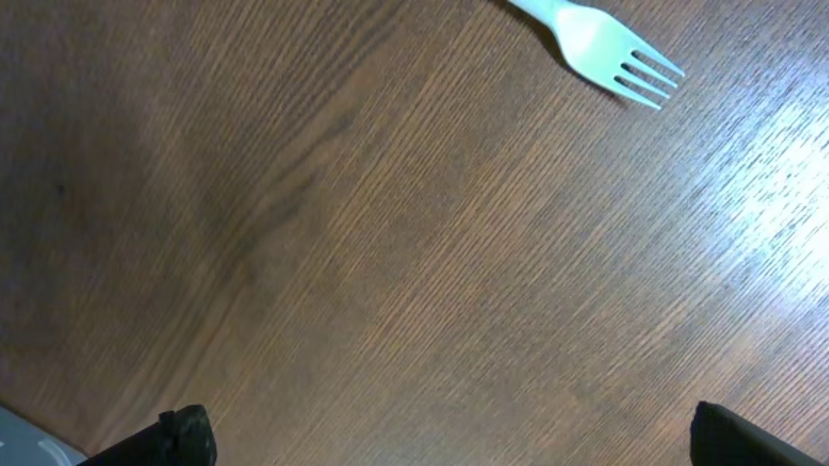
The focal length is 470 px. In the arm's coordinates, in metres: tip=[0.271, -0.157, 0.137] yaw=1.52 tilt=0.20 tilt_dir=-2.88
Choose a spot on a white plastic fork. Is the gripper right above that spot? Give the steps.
White plastic fork: at (600, 45)
Going straight down, the gripper lands at: (460, 260)
Error right in the image ~ 0.060 m
Error up in the image ~ 0.099 m
Image right, in the arm's axes = (cos(yaw), sin(yaw)) = (cos(1.52), sin(1.52)) = (0.051, 0.999)
Image up, in the arm's axes = (-sin(yaw), cos(yaw)) = (-0.999, 0.051)
Move = error right * image right + error up * image up = 0.060 * (0.051, 0.999) + 0.099 * (-0.999, 0.051) = (-0.096, 0.065) m
New position = tip + move = (0.271, -0.157) + (-0.096, 0.065) = (0.175, -0.092) m
Length of the move = sqrt((-0.096)**2 + 0.065**2) = 0.116 m
Lined up (within 0.02 m)? 0.116 >= 0.02, so no
